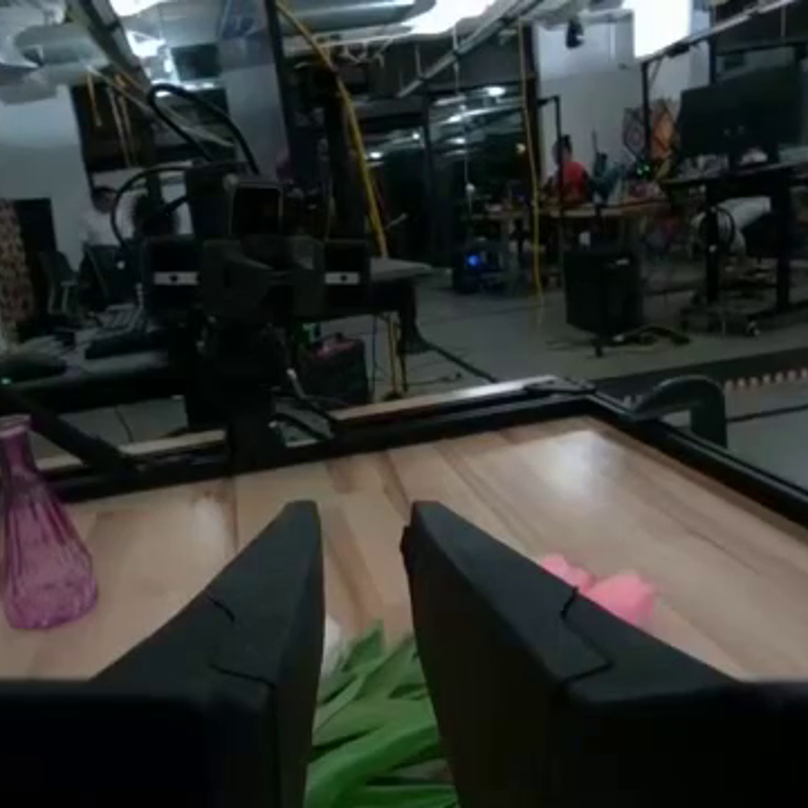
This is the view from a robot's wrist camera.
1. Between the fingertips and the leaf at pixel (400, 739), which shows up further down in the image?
the leaf at pixel (400, 739)
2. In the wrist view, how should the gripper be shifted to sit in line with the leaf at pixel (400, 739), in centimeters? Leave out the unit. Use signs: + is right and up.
(3.3, -19.5)
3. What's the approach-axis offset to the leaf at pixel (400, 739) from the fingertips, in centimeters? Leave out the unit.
15.3
